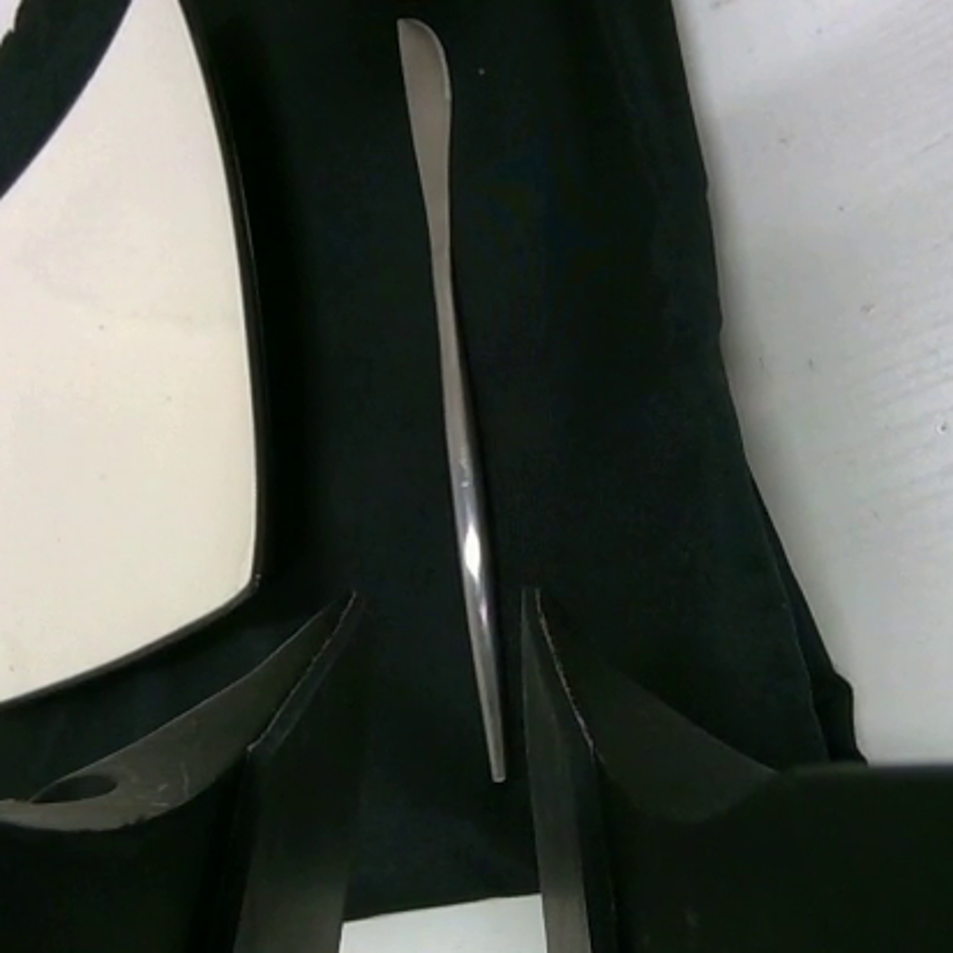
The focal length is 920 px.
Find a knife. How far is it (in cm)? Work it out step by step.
Position in the image: (423, 61)
Edges: (420, 24), (505, 753)
Apparent size = sqrt((505 - 420)**2 + (753 - 24)**2) = 734 px
Real size ~ 20.0 cm
Depth = focal length * real size / apparent size = 920 * 20.0 / 734 = 25.1 cm
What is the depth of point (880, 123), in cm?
18.5
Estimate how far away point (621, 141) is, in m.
0.208
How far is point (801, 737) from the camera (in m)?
0.172
